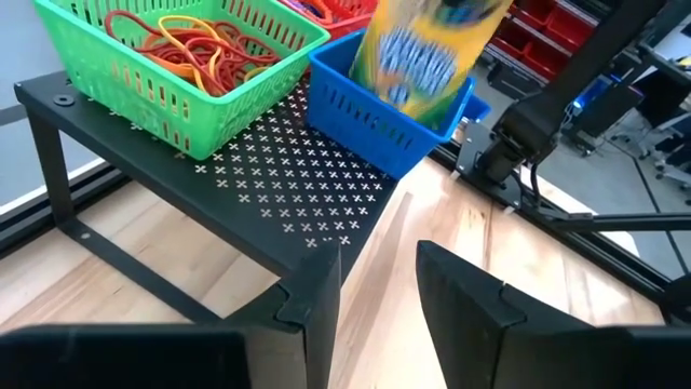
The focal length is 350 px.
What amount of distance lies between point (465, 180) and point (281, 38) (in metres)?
0.410

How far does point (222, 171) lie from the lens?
21.4 cm

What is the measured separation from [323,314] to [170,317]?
25.1 cm

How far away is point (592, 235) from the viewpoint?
0.604m

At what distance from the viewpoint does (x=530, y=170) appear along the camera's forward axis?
22.44 inches

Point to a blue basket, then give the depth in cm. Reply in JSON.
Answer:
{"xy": [367, 113], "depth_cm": 24.6}

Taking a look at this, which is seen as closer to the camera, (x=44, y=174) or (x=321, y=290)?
(x=321, y=290)

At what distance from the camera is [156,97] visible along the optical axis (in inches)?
7.10

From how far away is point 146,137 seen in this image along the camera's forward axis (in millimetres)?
206

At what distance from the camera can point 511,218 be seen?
1.884 ft

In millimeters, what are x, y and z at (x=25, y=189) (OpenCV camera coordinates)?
(-262, -7, 280)

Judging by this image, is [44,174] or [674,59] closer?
[44,174]

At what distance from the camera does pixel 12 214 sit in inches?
10.31

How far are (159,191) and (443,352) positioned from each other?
175 millimetres

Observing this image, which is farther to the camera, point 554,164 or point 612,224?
point 554,164

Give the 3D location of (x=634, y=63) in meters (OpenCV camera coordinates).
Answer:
(2.493, -1.172, 3.014)

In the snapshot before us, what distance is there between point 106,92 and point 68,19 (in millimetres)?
40

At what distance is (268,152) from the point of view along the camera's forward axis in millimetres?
241
